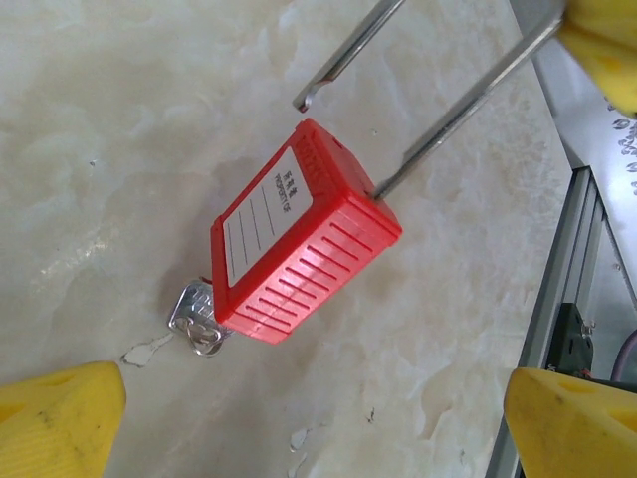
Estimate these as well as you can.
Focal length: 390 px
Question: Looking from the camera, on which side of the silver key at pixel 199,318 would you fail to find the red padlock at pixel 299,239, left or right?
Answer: Left

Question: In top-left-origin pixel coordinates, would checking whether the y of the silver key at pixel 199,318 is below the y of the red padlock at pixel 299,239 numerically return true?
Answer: No

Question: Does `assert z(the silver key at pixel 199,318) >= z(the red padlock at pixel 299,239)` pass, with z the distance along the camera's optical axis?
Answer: Yes

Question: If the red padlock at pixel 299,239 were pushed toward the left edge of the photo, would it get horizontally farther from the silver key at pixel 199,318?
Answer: No

